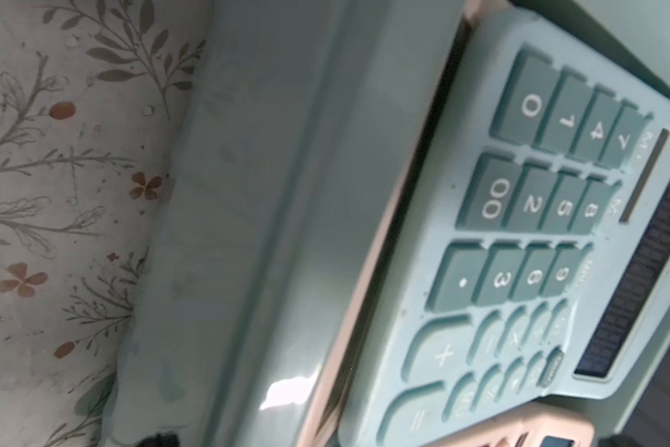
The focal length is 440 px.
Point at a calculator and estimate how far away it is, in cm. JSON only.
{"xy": [570, 191], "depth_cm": 12.4}
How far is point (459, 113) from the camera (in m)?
0.093
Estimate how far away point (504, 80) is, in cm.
9.4
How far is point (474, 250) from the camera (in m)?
0.108
